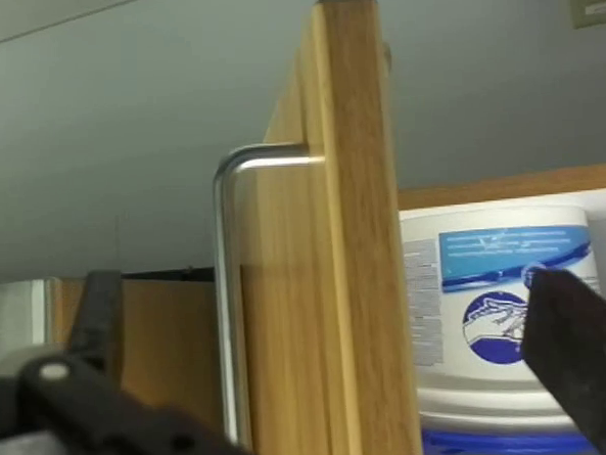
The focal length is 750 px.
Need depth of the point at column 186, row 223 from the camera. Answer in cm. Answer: Roughly 112.2 centimeters from the viewpoint.
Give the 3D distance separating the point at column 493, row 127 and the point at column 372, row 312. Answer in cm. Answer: I get 80.9 centimeters.
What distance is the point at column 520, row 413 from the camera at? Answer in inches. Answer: Depth: 24.2 inches.
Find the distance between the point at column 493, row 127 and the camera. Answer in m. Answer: That's 0.966 meters.
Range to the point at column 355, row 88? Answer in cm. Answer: 20.9 centimeters or so.
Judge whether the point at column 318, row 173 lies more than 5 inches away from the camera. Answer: Yes.
